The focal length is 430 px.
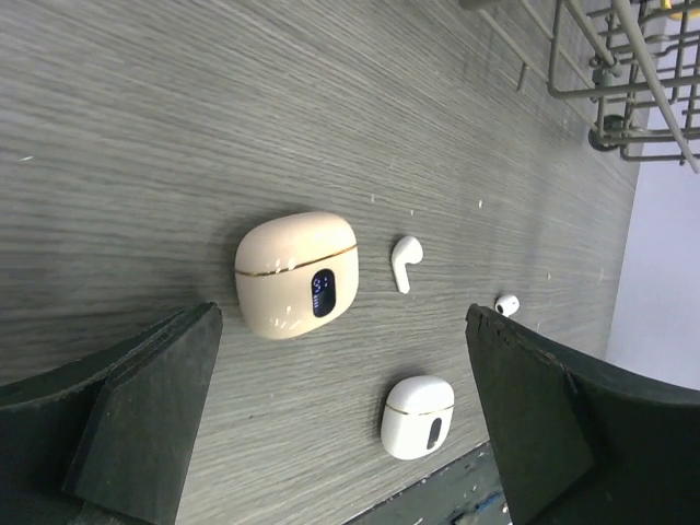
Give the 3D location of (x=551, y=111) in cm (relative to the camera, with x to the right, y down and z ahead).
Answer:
(17.1, -13.1, 36.2)

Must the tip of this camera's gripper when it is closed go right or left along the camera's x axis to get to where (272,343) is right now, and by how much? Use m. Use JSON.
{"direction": "left", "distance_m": 0.029}

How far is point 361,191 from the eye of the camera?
20.2cm

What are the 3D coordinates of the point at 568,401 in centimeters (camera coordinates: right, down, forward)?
(4.2, 2.6, 8.2)

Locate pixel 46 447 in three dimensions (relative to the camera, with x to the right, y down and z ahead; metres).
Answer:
(-0.047, 0.028, 0.065)

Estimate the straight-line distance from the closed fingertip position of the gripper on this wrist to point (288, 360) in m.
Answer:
0.047

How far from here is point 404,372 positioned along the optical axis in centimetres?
25.1

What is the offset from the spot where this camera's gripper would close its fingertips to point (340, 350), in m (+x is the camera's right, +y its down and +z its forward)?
(-0.002, 0.023, 0.058)

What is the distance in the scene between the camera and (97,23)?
0.377 ft

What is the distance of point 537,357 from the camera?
96mm

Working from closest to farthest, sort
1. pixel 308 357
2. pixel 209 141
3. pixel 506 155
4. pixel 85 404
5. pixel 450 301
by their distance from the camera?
pixel 85 404 → pixel 209 141 → pixel 308 357 → pixel 450 301 → pixel 506 155

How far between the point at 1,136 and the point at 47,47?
25 millimetres

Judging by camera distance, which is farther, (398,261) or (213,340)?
(398,261)

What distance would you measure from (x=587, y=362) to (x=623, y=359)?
746mm

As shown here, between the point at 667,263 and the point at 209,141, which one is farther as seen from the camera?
the point at 667,263

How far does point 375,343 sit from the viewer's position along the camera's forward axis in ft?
0.745

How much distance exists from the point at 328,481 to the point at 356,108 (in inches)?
7.13

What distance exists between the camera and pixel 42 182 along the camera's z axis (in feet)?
0.365

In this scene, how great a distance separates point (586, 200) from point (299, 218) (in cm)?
43.0

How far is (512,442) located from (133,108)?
140 mm

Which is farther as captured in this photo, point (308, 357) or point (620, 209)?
point (620, 209)

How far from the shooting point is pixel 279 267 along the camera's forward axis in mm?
145

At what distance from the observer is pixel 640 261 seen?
2.258ft

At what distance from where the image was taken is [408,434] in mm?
225

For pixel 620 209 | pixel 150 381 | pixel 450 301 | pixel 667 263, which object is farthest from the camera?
pixel 667 263

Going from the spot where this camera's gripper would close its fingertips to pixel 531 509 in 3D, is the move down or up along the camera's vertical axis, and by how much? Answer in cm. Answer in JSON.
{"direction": "down", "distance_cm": 3.9}

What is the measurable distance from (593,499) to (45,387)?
0.333ft
